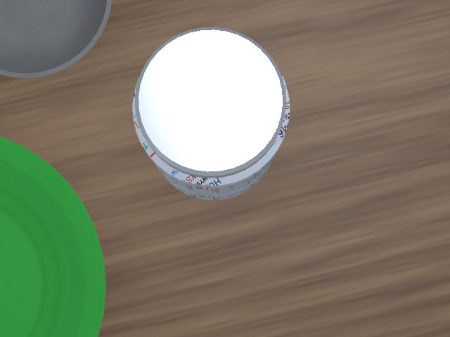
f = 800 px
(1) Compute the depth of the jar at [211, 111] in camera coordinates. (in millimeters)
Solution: 388 mm
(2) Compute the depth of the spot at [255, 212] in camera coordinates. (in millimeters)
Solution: 516 mm
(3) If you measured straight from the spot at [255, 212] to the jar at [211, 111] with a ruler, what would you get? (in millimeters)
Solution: 142 mm
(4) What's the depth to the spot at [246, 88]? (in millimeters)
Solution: 390 mm
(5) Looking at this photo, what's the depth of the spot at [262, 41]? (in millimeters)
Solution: 528 mm
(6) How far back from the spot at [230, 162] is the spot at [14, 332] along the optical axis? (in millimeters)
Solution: 118 mm
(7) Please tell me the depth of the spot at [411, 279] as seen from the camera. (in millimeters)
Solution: 511 mm
